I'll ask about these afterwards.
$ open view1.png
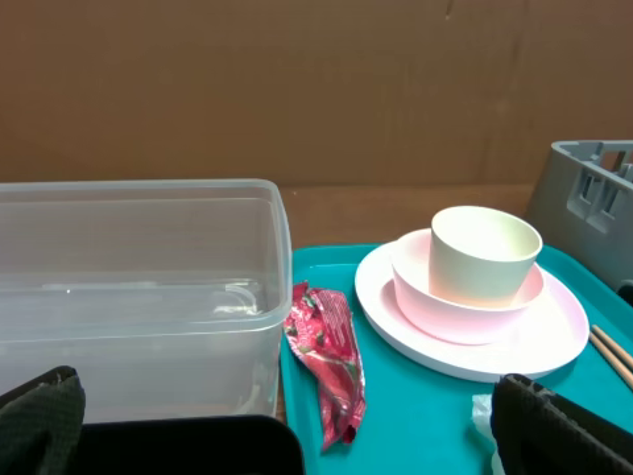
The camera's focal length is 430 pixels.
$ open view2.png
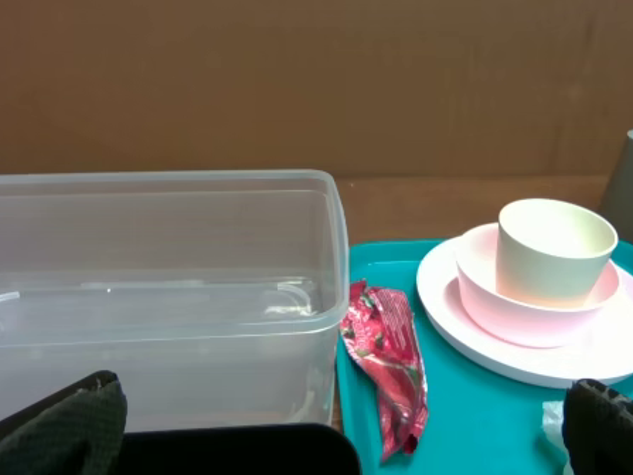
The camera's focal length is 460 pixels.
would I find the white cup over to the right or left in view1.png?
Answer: right
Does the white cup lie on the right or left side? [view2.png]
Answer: right
